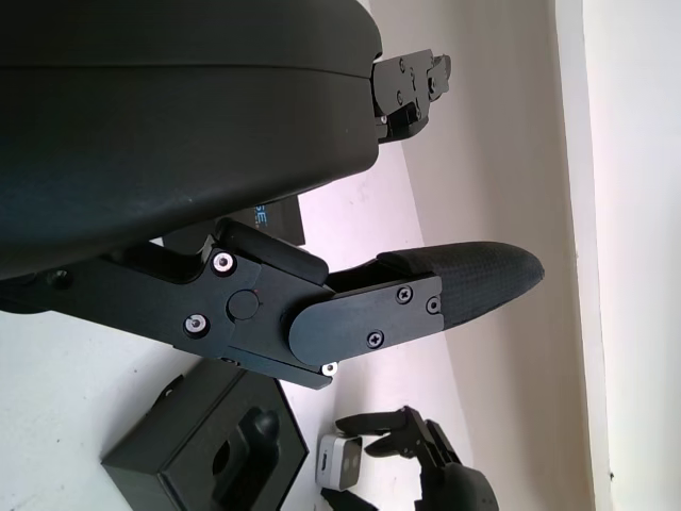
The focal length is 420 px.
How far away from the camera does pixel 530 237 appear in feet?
1.587

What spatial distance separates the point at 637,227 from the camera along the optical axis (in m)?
0.440

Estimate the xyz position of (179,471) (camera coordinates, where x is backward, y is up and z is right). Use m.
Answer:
(-0.149, -0.079, -0.058)

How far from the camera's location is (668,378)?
1.588 feet

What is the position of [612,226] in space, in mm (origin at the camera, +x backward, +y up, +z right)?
(-447, 27, 295)

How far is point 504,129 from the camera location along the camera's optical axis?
1.492 feet

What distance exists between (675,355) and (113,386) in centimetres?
56.8

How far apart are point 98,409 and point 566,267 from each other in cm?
46.8

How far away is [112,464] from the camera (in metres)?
0.155

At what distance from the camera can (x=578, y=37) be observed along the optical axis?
0.360m

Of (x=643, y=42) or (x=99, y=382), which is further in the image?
(x=643, y=42)

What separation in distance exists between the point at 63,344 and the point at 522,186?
453mm

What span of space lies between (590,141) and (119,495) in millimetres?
445

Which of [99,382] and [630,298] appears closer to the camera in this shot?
[99,382]

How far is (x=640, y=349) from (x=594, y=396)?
80 millimetres

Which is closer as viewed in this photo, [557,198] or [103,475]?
[103,475]

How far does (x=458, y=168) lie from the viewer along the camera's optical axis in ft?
1.655

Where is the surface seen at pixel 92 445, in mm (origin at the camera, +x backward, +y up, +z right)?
(-158, -74, -95)

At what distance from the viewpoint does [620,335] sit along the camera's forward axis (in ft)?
1.586

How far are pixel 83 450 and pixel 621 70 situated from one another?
50.7cm

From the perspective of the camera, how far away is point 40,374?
0.146 meters
